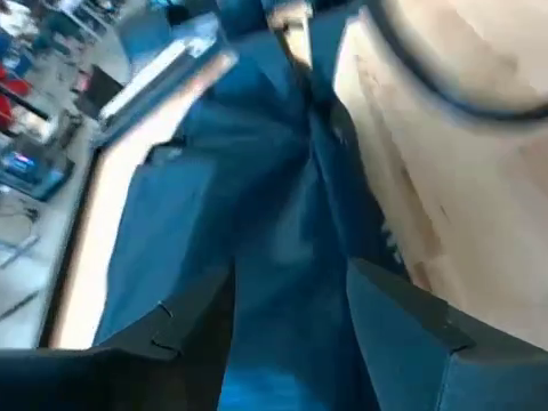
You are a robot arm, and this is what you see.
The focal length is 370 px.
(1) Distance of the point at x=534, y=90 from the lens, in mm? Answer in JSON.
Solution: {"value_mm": 253}
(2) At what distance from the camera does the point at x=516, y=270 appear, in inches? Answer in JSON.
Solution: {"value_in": 8.1}
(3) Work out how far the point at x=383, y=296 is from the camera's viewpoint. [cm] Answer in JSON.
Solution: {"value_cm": 8.2}
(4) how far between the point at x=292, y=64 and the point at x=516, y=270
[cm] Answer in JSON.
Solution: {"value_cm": 16.7}
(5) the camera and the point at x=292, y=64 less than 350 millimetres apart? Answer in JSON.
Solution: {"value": true}
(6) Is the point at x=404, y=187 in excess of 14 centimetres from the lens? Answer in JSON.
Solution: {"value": true}
